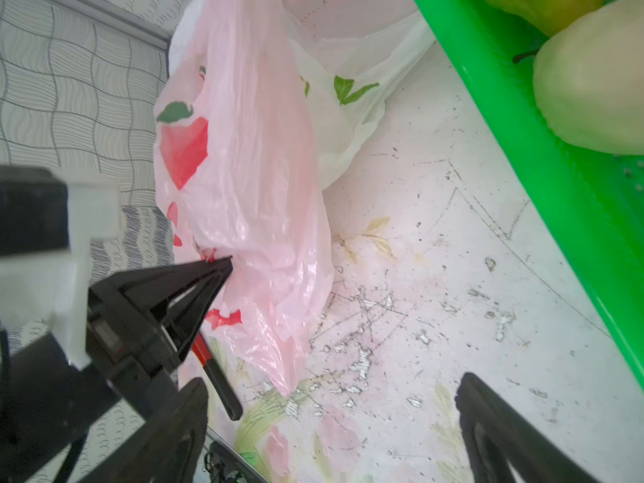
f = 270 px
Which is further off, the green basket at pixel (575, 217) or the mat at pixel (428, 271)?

The mat lies farther out.

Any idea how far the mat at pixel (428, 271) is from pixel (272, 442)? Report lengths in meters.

Close to 0.346 m.

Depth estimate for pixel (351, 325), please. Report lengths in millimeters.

About 309 mm.

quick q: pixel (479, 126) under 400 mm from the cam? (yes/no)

yes

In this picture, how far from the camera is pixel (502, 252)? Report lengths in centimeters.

21.3 cm from the camera.

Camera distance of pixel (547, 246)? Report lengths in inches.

About 7.7 in from the camera.

